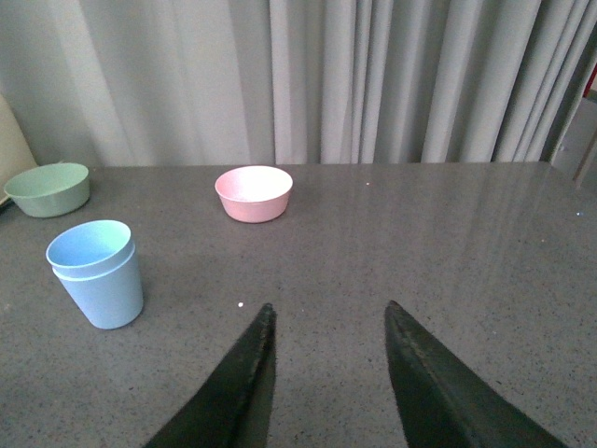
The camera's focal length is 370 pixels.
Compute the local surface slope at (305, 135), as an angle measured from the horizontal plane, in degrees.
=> 88°
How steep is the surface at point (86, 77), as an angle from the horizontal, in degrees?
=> 86°
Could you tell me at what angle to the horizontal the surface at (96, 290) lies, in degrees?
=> 83°
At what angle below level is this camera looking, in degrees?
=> 33°
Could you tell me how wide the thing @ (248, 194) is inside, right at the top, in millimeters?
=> 115 millimeters
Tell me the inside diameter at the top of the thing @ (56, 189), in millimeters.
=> 112 millimeters
